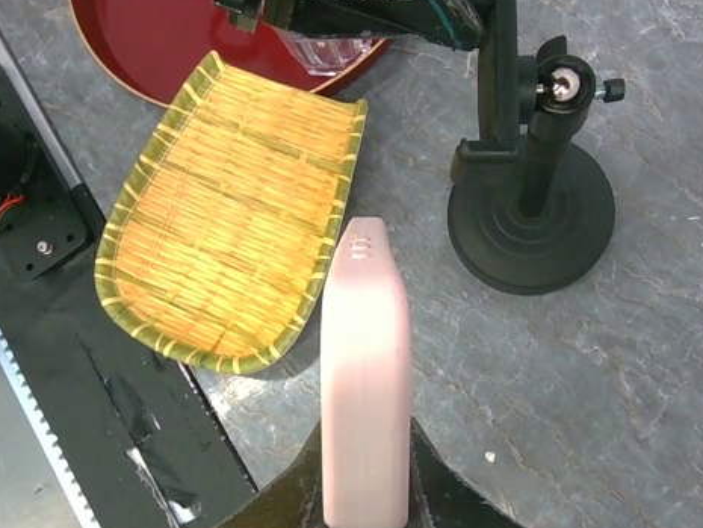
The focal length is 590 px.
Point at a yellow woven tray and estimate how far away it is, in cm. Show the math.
Position in the image: (222, 230)
Edges: (180, 361), (270, 81)
Size in the image = √((270 - 180)² + (361 - 81)²) = 294 px
Actual size ≈ 20.8 cm
Depth = focal length · actual size / size in the image = 590 · 20.8 / 294 = 41.7 cm
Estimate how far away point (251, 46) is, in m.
0.465
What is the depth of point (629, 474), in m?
0.384
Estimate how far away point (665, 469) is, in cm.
38.0
